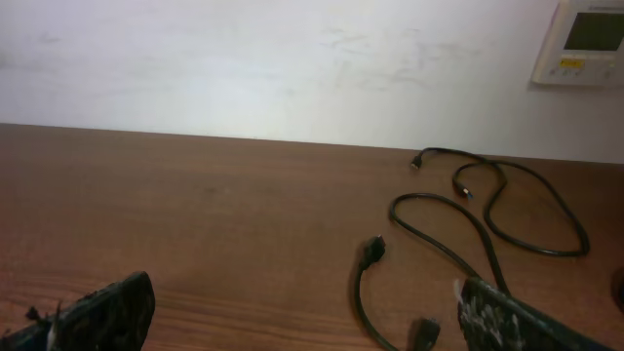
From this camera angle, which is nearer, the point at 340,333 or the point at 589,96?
the point at 340,333

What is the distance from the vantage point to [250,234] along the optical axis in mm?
384

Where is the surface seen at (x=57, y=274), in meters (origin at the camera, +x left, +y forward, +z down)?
(0.257, 0.319, 0.101)

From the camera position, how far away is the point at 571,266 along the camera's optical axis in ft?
1.155

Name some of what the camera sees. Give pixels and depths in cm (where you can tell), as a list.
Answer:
- wall control panel (590,39): 49.1 cm
- cable plug (373,250)

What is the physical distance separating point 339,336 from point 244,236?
0.541 ft

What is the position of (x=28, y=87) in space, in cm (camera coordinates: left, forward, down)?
(57.0, 63.8, -17.8)

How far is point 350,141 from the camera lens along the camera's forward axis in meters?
0.627

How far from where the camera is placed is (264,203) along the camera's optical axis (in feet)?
1.457

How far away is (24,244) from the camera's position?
1.168 feet

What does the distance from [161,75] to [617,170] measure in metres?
0.864

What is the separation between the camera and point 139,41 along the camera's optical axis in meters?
0.574

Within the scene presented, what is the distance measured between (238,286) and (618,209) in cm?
54.5

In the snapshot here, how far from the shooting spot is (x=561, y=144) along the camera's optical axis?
0.590 meters

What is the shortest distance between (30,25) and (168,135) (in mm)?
304

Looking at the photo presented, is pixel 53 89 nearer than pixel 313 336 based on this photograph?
No

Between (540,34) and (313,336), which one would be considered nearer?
(313,336)

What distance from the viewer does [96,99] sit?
63.8 centimetres
